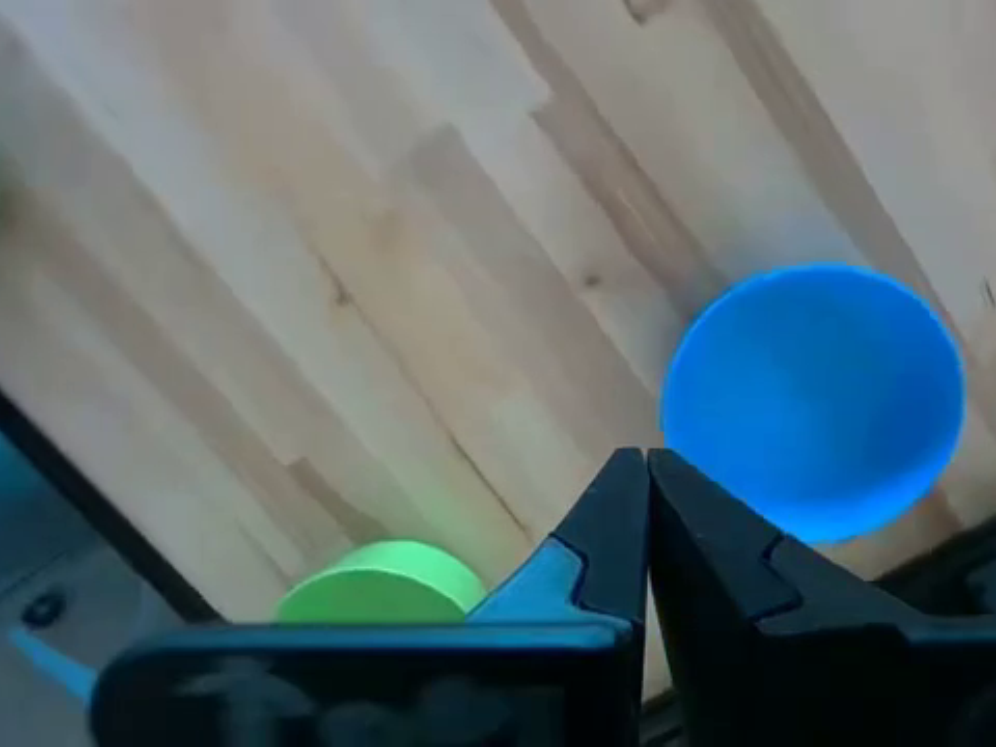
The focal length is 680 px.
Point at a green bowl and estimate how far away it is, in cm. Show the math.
Position in the image: (397, 584)
Edge pixels: (301, 582), (480, 582)
Size in pixels = 480 - 301 = 179 px
Physical size ≈ 8.4 cm
Distance from the camera = focal length × physical size / size in pixels = 680 × 8.4 / 179 = 31.9 cm
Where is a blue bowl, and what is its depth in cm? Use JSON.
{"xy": [816, 386], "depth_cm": 30.5}
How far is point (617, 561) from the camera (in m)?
0.07
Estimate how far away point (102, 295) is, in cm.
32.9
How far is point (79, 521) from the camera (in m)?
0.37
